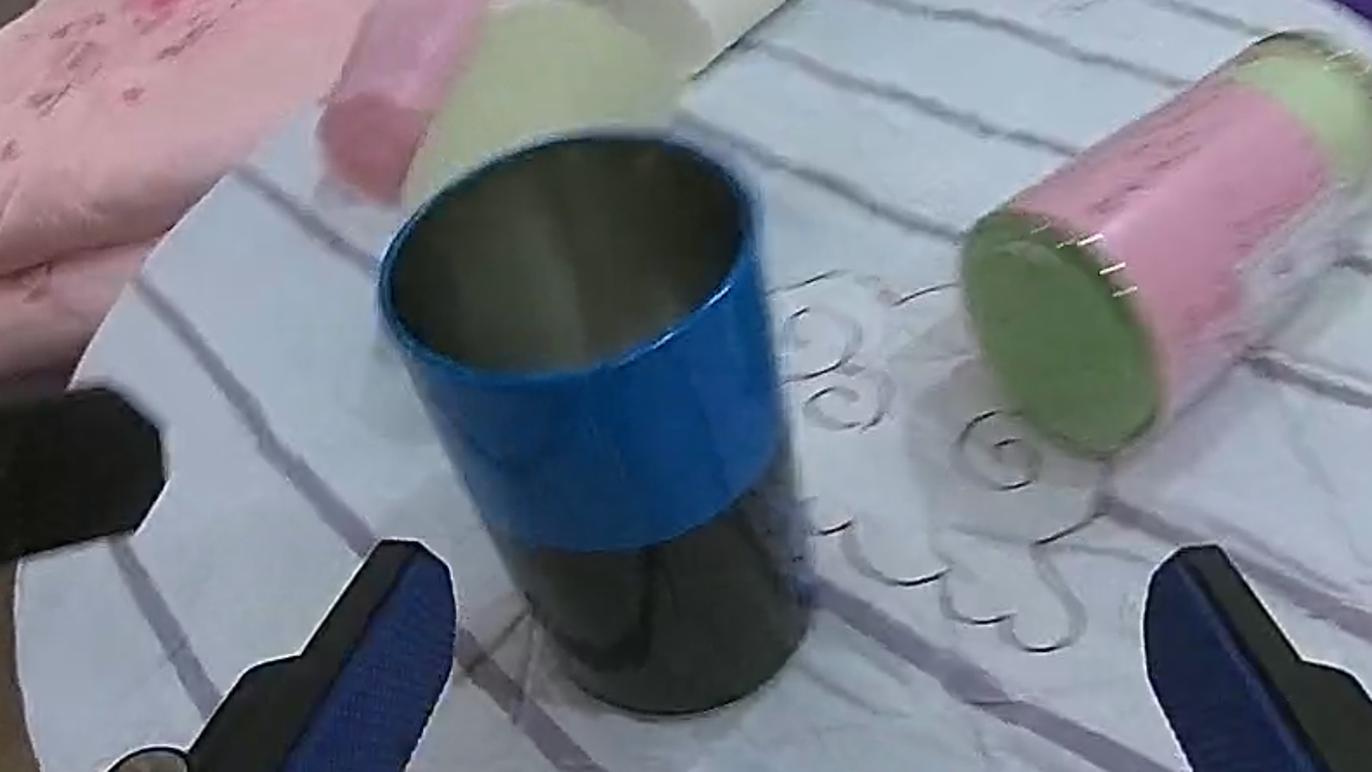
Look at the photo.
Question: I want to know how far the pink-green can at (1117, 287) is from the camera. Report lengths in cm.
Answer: 21.9 centimeters

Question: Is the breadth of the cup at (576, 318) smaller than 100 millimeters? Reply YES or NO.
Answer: YES

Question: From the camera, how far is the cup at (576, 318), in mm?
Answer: 194 millimeters

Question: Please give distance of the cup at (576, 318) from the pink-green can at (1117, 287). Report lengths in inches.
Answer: 4.4 inches

